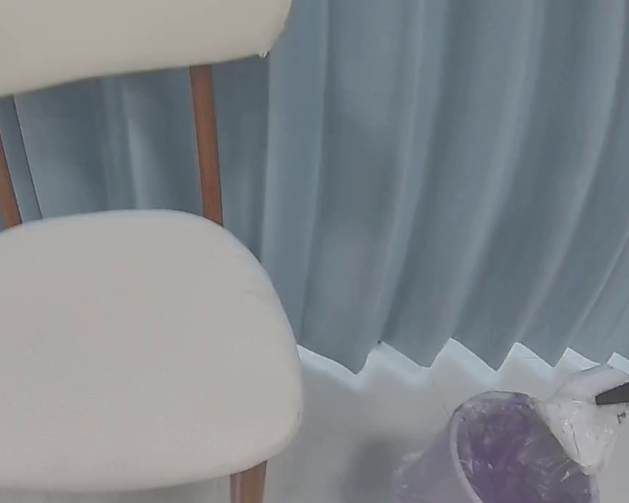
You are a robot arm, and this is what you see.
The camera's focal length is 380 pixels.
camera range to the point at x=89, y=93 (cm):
50.9
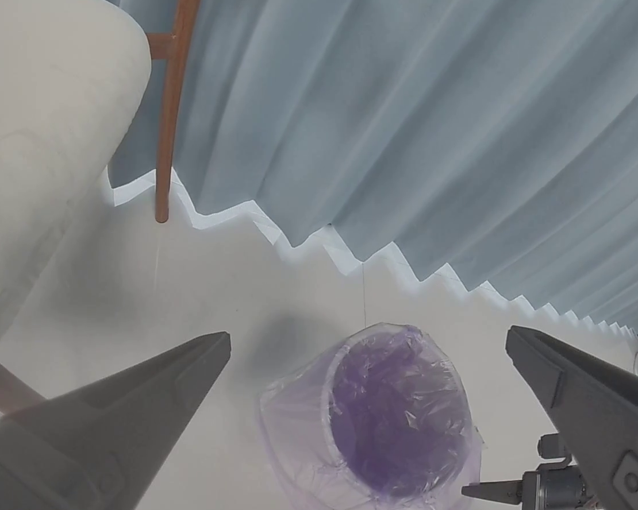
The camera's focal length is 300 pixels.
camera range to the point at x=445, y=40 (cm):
33.2
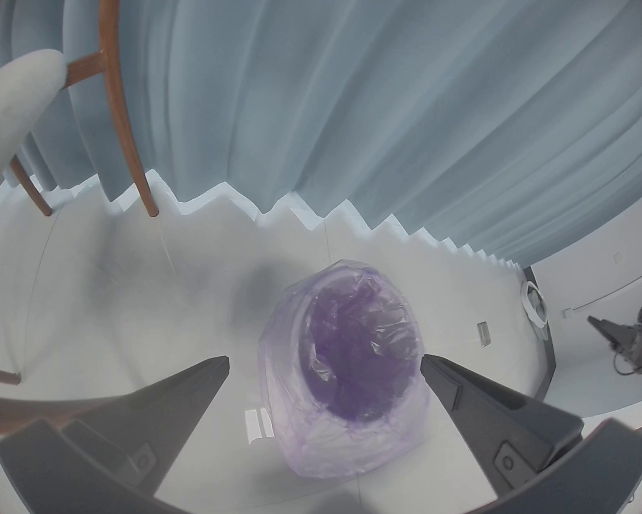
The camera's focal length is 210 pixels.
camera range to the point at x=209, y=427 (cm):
30.7
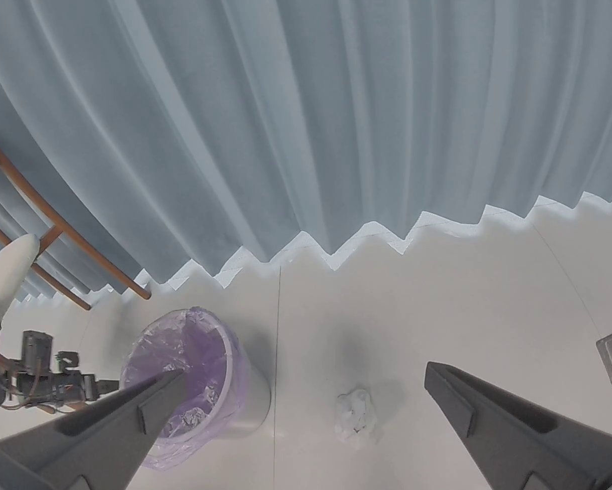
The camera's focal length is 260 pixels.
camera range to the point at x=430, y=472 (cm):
35.2
